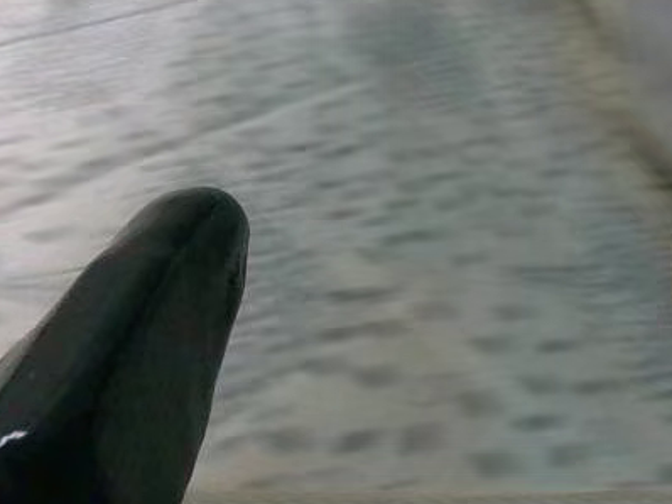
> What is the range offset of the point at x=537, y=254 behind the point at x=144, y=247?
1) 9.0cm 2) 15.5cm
2)
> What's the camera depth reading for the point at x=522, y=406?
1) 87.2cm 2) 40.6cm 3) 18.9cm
3)
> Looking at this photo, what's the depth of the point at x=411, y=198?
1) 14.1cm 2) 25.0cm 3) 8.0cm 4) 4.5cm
2)
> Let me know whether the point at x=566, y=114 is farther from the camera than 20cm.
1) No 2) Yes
2)
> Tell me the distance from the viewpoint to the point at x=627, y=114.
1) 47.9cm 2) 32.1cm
2)
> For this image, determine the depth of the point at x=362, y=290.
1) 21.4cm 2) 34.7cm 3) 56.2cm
1)
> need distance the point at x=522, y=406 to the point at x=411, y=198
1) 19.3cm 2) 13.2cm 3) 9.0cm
3)
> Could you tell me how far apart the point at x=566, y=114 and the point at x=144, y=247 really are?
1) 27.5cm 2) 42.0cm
1)
